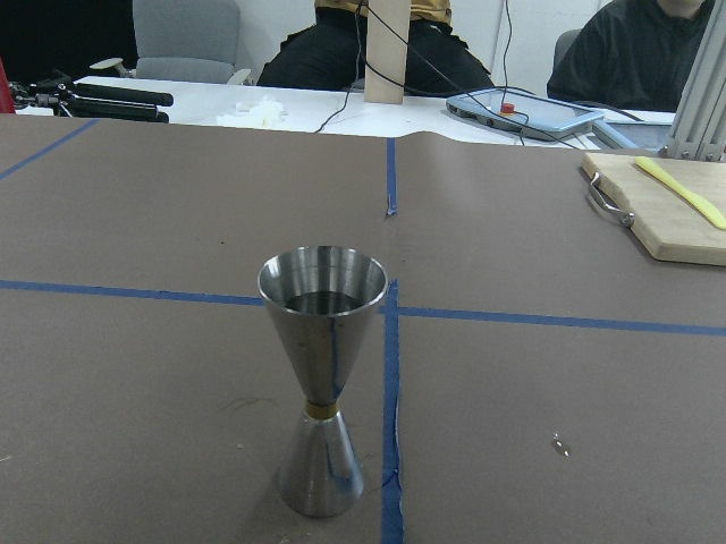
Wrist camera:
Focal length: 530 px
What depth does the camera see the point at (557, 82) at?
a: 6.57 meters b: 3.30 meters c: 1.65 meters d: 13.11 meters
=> c
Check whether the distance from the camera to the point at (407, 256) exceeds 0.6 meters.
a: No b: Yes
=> a
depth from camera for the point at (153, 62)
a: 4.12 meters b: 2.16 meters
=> b
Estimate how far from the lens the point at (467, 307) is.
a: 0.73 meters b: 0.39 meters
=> b
